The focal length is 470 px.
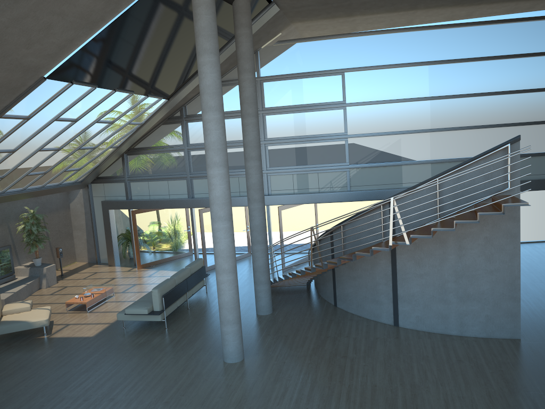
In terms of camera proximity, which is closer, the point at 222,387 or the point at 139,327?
the point at 222,387

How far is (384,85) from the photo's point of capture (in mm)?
13373

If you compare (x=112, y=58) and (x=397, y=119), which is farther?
(x=397, y=119)

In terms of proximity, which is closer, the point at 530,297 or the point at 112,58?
the point at 112,58

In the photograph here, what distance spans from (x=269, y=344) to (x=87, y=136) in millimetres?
7280

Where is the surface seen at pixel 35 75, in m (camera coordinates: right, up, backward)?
(-4.11, 2.24, -8.21)

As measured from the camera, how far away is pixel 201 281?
12.4 meters

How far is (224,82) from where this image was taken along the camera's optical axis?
1414 cm

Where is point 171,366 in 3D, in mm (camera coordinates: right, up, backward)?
(-1792, -2880, -8387)

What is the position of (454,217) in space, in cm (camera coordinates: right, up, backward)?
(329, -24, -854)

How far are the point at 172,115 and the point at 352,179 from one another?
593cm

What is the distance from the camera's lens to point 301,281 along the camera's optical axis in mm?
11999

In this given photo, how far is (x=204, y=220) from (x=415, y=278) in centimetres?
743

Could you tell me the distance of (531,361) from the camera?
7664 millimetres

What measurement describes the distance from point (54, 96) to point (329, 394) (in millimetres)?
7433

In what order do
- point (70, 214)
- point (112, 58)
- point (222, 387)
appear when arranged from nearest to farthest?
point (222, 387), point (112, 58), point (70, 214)

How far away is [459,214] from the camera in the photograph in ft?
23.9

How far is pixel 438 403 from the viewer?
666 centimetres

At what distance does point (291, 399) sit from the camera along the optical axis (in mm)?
7041

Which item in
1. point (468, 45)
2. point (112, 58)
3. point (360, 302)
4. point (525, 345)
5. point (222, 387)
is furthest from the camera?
point (468, 45)

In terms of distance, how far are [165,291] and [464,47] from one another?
10293 mm

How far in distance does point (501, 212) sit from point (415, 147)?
662 cm

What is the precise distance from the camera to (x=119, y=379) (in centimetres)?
805
